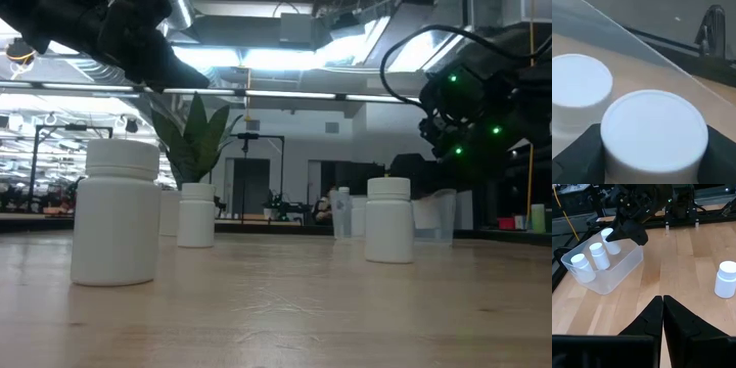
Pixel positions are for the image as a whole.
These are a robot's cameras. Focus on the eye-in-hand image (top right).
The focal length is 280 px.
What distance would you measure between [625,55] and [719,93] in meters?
0.092

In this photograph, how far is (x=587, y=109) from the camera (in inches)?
4.78

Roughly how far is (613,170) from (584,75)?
0.184 ft

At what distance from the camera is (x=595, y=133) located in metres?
0.093

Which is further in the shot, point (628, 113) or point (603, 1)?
point (603, 1)

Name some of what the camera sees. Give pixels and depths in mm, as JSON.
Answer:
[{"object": "pill bottle", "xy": [654, 167], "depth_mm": 85}]

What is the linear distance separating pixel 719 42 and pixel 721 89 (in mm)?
42

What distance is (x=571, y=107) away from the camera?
0.119 m

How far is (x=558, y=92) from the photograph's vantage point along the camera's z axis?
12.2cm

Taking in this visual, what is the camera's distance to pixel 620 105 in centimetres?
9.8

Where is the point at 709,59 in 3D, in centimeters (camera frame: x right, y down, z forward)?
(5.7, -2.9, 25.3)

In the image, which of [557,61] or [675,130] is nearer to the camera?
[675,130]

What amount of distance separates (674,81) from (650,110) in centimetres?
16.1

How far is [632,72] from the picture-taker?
0.254 metres

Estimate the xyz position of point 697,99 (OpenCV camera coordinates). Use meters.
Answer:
(0.045, 0.006, 0.247)

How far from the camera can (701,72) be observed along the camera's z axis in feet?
0.863

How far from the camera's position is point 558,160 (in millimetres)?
73
